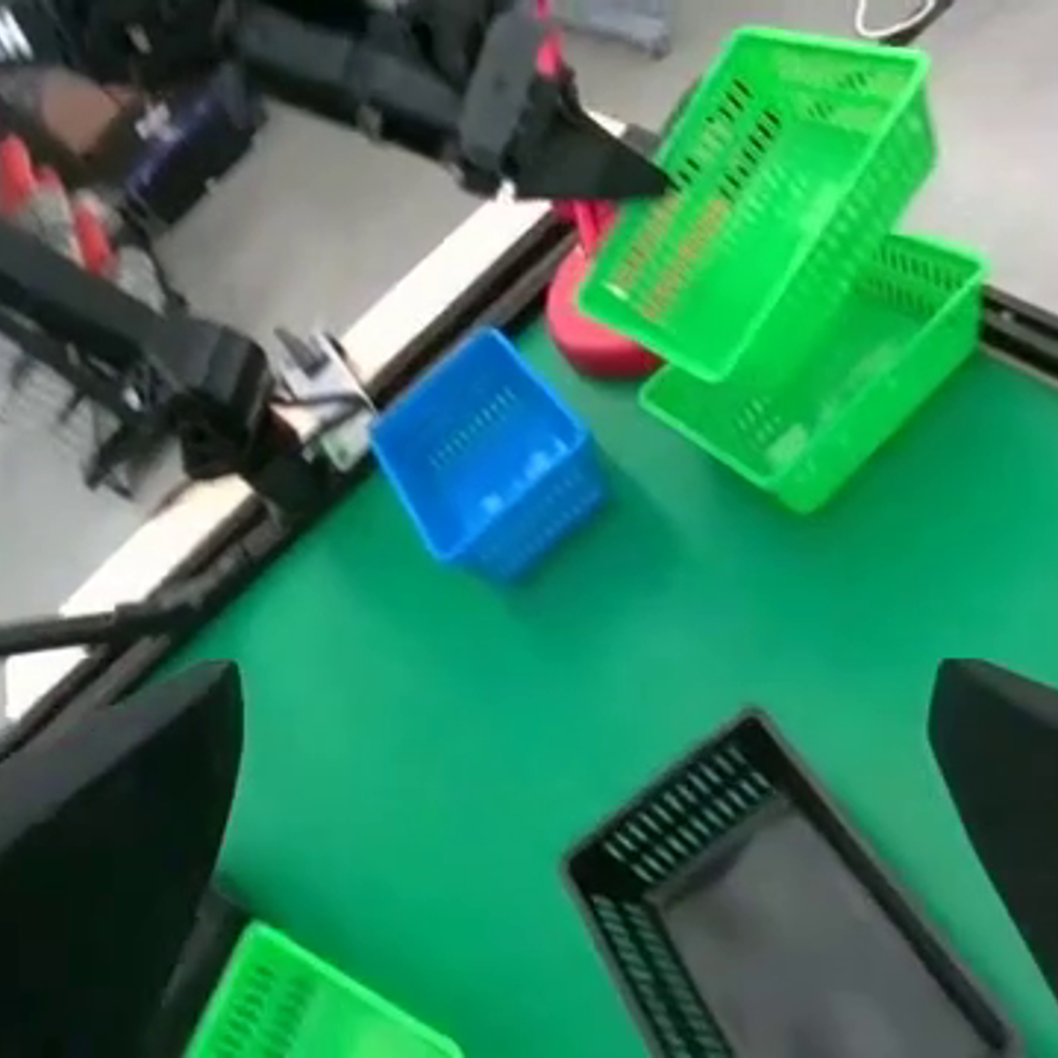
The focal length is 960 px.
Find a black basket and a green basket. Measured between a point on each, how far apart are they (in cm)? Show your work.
Black basket: at (721, 997), depth ~ 39.1 cm
Green basket: at (800, 142), depth ~ 48.3 cm
Difference across the image ~ 39.6 cm
Depth difference = 48.3 - 39.1 = 9.2 cm
Straight-line distance = sqrt(difference across the image**2 + depth difference**2) = sqrt(39.6**2 + 9.2**2) = 40.7 cm
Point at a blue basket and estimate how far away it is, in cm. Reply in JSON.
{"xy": [480, 439], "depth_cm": 66.5}
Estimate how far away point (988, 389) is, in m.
0.474
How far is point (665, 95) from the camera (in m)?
2.398
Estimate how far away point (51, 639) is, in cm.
69.3
